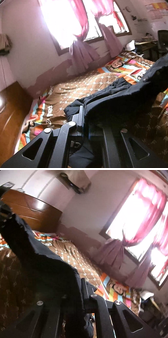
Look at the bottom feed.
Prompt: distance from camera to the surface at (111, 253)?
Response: Roughly 3.9ft

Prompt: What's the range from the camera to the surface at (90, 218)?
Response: Roughly 4.4ft

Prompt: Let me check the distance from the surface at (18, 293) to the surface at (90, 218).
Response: Roughly 4.8ft

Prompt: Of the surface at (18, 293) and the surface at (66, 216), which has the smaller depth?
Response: The surface at (18, 293)

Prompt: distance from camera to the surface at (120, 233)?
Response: Roughly 4.0ft

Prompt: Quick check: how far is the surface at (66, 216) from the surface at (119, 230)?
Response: Roughly 3.5ft

